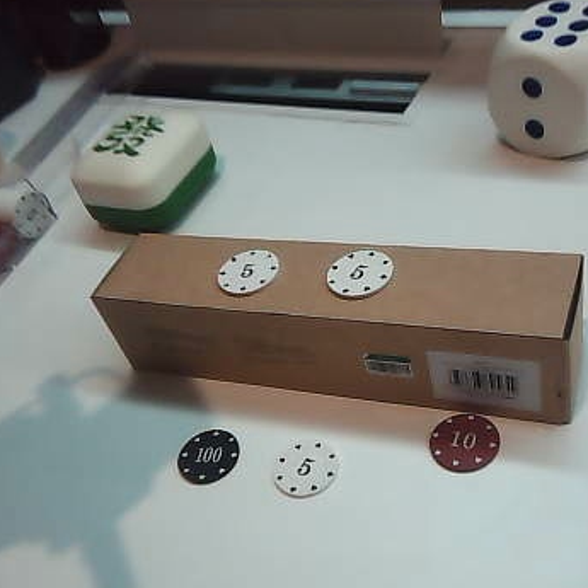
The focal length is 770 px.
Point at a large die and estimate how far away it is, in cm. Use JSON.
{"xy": [563, 75], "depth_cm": 52.1}
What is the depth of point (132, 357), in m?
0.523
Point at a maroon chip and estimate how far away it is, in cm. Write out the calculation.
Location: (464, 443)
Edge pixels: (430, 443), (500, 443)
Apparent size = 500 - 430 = 70 px
Real size ≈ 3.8 cm
Depth = focal length · real size / apparent size = 770 · 3.8 / 70 = 41.8 cm
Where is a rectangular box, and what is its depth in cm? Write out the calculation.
Location: (341, 322)
Edge pixels: (333, 394), (341, 244)
Apparent size = √((341 - 333)² + (394 - 244)²) = 150 px
Real size ≈ 9.0 cm
Depth = focal length · real size / apparent size = 770 · 9.0 / 150 = 46.2 cm
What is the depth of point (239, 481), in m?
0.451
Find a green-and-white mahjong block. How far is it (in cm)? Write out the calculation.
Location: (145, 161)
Edge pixels: (95, 219), (197, 116)
Apparent size = √((197 - 95)² + (219 - 116)²) = 145 px
Real size ≈ 11.8 cm
Depth = focal length · real size / apparent size = 770 · 11.8 / 145 = 62.7 cm
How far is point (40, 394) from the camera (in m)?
0.543
